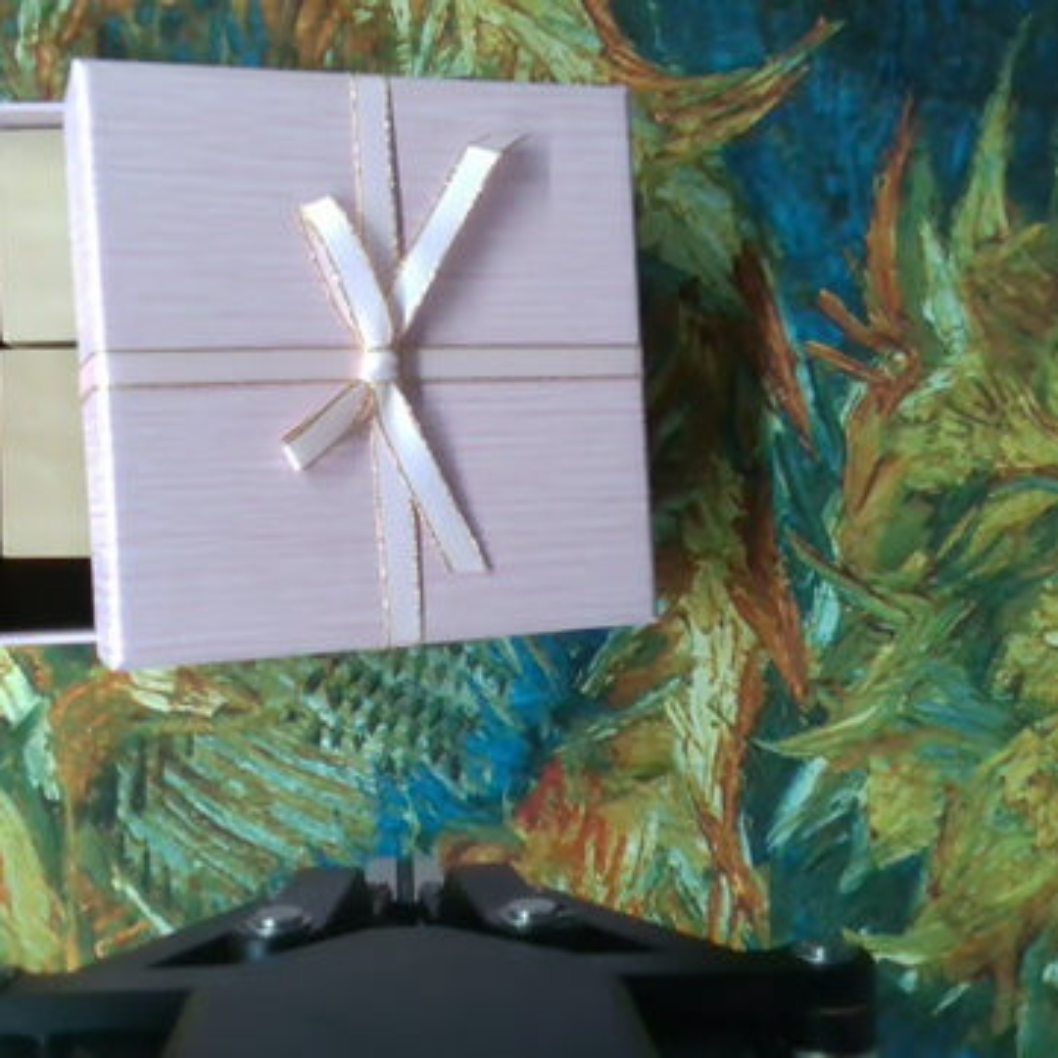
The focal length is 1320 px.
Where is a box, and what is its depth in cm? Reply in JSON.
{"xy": [265, 548], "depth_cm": 33.5}
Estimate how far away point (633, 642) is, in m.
0.422
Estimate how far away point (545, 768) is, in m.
0.420
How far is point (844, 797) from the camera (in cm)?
42.2
